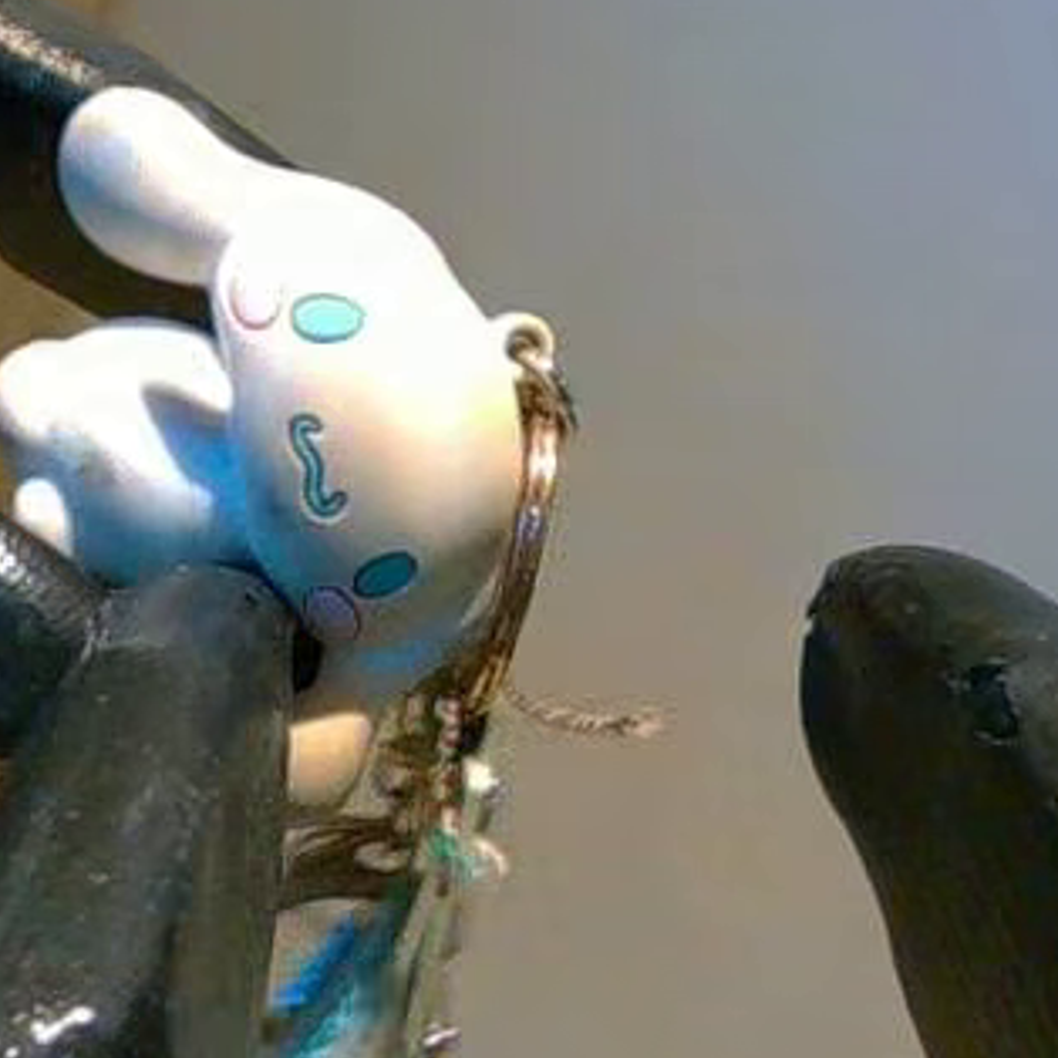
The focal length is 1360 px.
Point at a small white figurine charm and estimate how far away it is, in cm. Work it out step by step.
Pixel: (331, 446)
Endpoints: (117, 579), (393, 208)
Span in pixels = √((393 - 117)² + (579 - 208)²) = 462 px
Real span ≈ 3.5 cm
Depth = focal length × real span / span in pixels = 1360 × 3.5 / 462 = 10.3 cm
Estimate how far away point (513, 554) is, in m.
0.109
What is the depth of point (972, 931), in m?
0.076
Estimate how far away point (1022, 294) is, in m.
0.442
